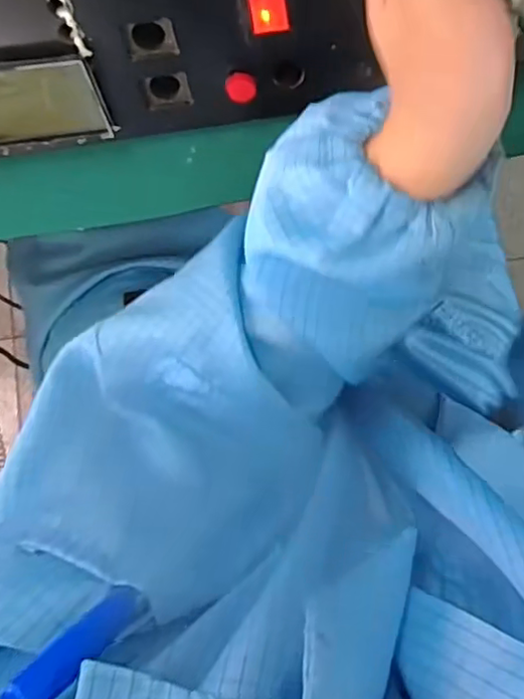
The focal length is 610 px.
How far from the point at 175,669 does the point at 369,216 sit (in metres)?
0.158

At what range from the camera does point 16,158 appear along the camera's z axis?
1.121 feet

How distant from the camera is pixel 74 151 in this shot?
1.102 feet

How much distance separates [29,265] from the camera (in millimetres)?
539

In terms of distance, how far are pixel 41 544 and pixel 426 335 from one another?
0.343 meters

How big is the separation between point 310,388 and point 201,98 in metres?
0.163

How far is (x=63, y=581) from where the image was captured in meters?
0.237

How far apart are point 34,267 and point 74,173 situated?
0.705 ft

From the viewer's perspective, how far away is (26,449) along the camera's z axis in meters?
0.310

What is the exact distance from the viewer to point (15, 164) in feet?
1.121

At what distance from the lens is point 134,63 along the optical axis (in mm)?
294

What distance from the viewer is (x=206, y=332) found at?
0.275 meters

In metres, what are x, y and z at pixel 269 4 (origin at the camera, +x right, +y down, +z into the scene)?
(0.002, -0.167, 0.265)

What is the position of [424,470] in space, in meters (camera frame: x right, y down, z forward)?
(0.078, 0.051, 0.294)

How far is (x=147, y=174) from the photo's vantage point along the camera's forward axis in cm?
34.1

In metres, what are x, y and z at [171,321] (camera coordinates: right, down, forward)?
(-0.038, -0.017, 0.281)

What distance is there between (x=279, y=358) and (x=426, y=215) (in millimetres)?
93
